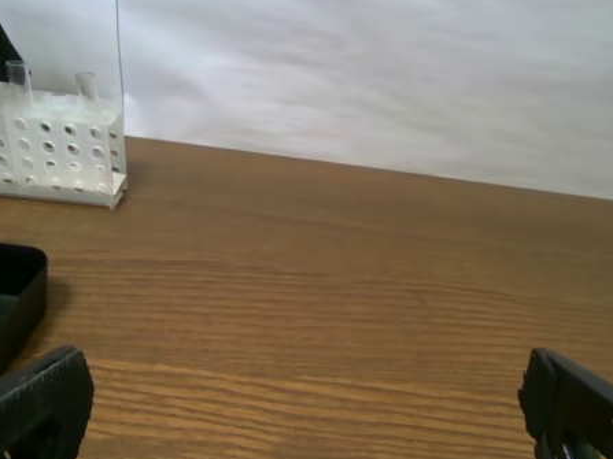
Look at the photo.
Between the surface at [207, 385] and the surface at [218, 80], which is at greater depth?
surface at [218, 80]
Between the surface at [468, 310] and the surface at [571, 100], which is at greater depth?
surface at [571, 100]
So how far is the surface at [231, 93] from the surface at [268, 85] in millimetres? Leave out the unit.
50
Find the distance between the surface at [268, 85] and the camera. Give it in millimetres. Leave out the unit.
584
